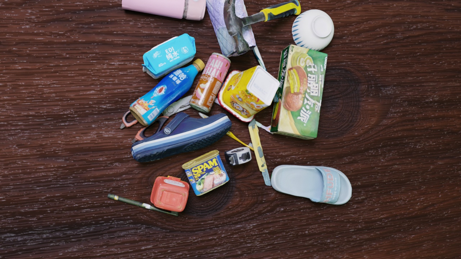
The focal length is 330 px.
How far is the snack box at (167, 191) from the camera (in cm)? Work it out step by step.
Edge pixels: (152, 188), (188, 197)
Physical size across the view ≈ 9.2 cm
Size in the image = √((188 - 152)² + (197 - 188)²) = 37 px
Depth = focal length · physical size / size in the image = 330 · 9.2 / 37 = 82.1 cm
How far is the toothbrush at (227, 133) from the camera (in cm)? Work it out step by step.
Edge pixels: (198, 112), (253, 150)
Physical size across the view ≈ 18.0 cm
Size in the image = √((253 - 198)² + (150 - 112)²) = 67 px
Depth = focal length · physical size / size in the image = 330 · 18.0 / 67 = 88.7 cm
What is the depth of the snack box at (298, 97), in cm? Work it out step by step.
Edge pixels: (304, 47), (291, 136)
Physical size across the view ≈ 24.4 cm
Size in the image = √((304 - 291)² + (136 - 47)²) = 90 px
Depth = focal length · physical size / size in the image = 330 · 24.4 / 90 = 89.5 cm
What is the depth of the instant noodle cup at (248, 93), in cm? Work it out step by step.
Edge pixels: (264, 69), (231, 113)
Physical size across the view ≈ 13.8 cm
Size in the image = √((264 - 231)² + (113 - 69)²) = 55 px
Depth = focal length · physical size / size in the image = 330 · 13.8 / 55 = 82.8 cm
